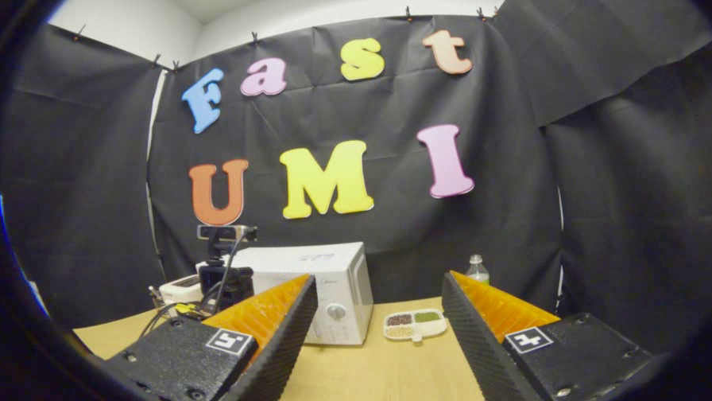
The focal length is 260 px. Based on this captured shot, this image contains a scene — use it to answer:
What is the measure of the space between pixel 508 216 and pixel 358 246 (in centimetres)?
56.9

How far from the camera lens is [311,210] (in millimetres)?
965

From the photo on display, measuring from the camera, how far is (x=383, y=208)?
3.011ft

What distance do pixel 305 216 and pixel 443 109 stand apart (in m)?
0.719

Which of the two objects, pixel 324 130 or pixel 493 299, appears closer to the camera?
pixel 493 299

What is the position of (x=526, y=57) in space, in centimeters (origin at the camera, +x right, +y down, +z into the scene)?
(69.8, -64.5, 70.7)

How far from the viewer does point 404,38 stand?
3.098ft

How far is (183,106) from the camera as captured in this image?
1032mm

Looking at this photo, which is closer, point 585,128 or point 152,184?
point 585,128

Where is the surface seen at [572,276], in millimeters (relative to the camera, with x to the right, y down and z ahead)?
(817, 365, 670)

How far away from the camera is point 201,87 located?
101.7cm

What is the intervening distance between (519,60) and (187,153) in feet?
5.025

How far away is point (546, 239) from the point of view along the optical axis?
2.548ft

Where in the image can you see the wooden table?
[376,387]

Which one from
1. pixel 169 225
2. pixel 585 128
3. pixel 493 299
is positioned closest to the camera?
pixel 493 299

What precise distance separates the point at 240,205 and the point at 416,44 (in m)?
1.114

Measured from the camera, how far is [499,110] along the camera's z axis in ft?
2.745

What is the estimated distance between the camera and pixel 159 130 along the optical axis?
0.894 metres
